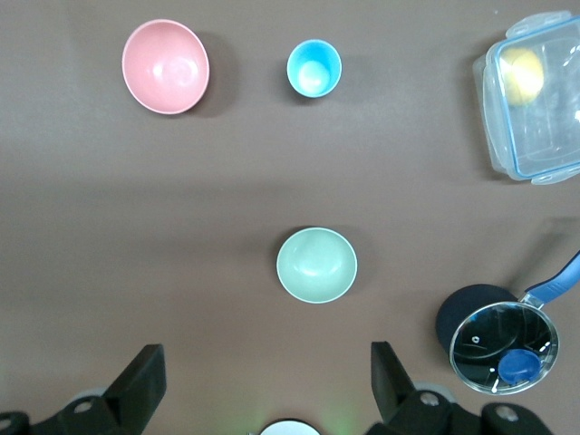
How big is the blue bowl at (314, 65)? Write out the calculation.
True size ≈ 8.3 cm
Opposite edges: (287, 68), (341, 68)
Size in the image = 341 - 287 = 54 px
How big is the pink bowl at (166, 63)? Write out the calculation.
True size ≈ 14.1 cm
Opposite edges: (165, 19), (165, 113)
Size in the image = 113 - 19 = 94 px
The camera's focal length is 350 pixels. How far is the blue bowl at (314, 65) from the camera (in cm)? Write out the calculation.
Depth = focal length × true size / size in the image = 350 × 8.3 / 54 = 53.8 cm
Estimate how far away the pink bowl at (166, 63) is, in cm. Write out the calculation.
Depth = focal length × true size / size in the image = 350 × 14.1 / 94 = 52.5 cm
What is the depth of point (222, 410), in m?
0.734
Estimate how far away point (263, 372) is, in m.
0.706
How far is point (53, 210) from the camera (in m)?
0.654
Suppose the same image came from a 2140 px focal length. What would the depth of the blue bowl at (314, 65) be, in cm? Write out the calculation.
Depth = focal length × true size / size in the image = 2140 × 8.3 / 54 = 328.9 cm
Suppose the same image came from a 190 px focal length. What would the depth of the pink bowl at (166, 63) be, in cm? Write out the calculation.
Depth = focal length × true size / size in the image = 190 × 14.1 / 94 = 28.5 cm
